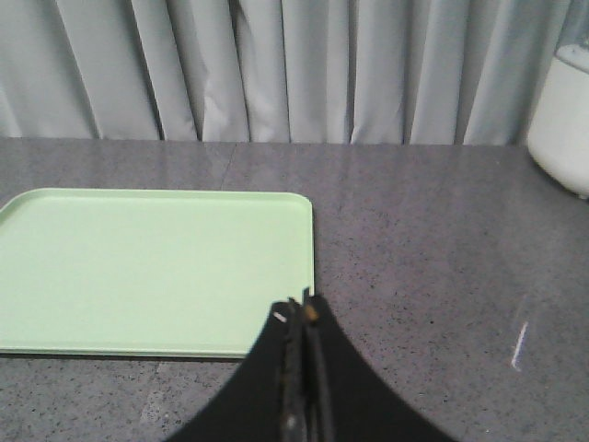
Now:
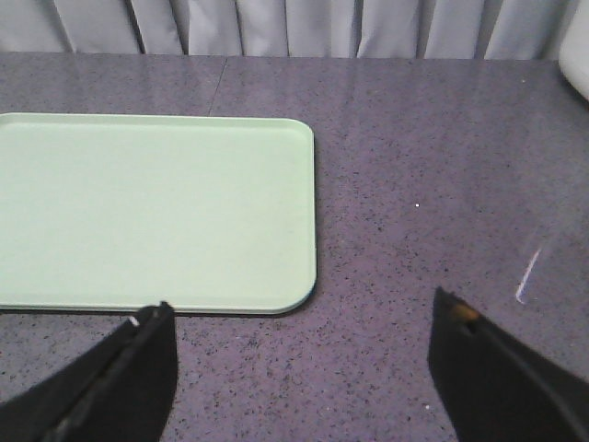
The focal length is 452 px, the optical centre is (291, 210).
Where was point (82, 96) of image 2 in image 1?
[108, 175]
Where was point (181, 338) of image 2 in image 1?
[193, 380]
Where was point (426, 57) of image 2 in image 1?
[411, 143]
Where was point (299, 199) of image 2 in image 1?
[300, 261]
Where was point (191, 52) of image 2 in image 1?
[205, 139]
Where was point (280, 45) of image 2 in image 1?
[283, 133]
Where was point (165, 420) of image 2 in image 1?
on the gripper
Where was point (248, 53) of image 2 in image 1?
[254, 140]
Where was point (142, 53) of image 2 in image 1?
[161, 140]
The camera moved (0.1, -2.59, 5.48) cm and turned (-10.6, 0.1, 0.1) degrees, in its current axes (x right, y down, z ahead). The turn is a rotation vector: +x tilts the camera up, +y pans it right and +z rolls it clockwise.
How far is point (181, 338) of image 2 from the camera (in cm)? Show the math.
Same point in image 1: (193, 380)
Lens distortion: small
Corrected for the turn = (193, 380) rotated by (10.6, -0.1, -0.1) degrees = (197, 290)
Parallax in y = 290 - 338 = -48 px
Pixels from centre = 290 - 210 = 80 px
Depth = (focal length * move down - pixels from centre * move ahead) / parallax = (452 * (-2.59) - 80 * 5.48) / (-48) = (-1170.68 - 438.4) / (-48) = -1609.08 / (-48) = 33.5 cm
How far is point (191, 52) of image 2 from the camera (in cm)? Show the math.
Same point in image 1: (205, 139)
Lens distortion: small
Corrected for the turn = (205, 139) rotated by (10.6, -0.1, -0.1) degrees = (200, 50)
Parallax in x = 200 - 191 = 9 px, too small to triangulate
Depth by eye ~ 69.3 cm
